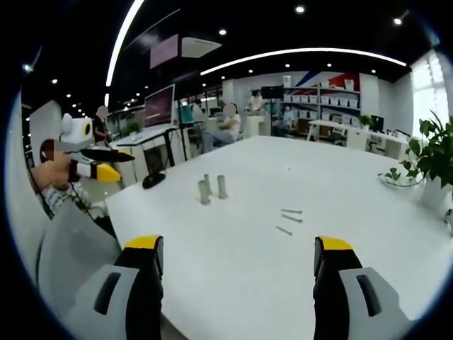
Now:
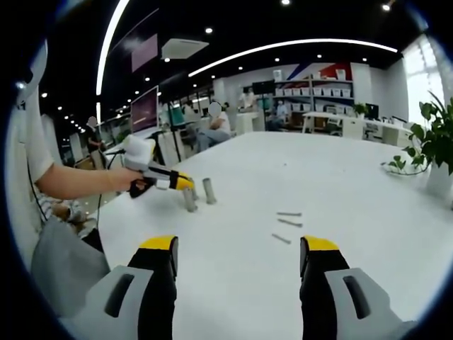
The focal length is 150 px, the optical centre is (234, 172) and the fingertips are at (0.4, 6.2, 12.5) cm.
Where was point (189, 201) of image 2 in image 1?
[203, 195]
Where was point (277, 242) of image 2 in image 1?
[281, 234]
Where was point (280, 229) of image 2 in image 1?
[283, 223]
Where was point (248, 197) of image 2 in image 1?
[256, 194]
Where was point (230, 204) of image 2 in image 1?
[239, 199]
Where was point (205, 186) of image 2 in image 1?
[219, 182]
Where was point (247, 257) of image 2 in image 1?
[255, 244]
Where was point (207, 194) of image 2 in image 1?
[219, 189]
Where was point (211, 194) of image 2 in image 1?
[224, 190]
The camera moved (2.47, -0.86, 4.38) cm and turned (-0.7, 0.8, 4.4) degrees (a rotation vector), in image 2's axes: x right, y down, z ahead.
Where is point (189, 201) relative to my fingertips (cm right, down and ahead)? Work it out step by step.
Same point in image 1: (203, 195)
Lens distortion: too large to triangulate
Depth: about 33.5 cm
Right of the camera: about -10.5 cm
Down from the camera: about 6.8 cm
From the fingertips = (right, down, depth) - fingertips = (-10.5, 6.8, 33.5) - (0.4, 6.2, 12.5) = (-10.9, 0.6, 21.0) cm
Would the fingertips close on that exact spot? no
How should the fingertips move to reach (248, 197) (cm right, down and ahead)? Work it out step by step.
Same point in image 1: (256, 194)
Lens distortion: small
With the camera's turn undone = (256, 194) rotated by (0.7, -0.8, -4.4) degrees = (255, 190)
Shift in x = 255 - 248 = 7 px, too small to triangulate
Depth: about 37.4 cm
Right of the camera = (x - centre x) * depth / focal length = (248 - 234) * 37.4 / 150 = 3.5 cm
Down from the camera = (y - centre y) * depth / focal length = (197 - 172) * 37.4 / 150 = 6.2 cm
From the fingertips = (right, down, depth) - fingertips = (3.5, 6.2, 37.4) - (0.4, 6.2, 12.5) = (3.1, 0.0, 24.9) cm
Would the fingertips close on that exact spot? no
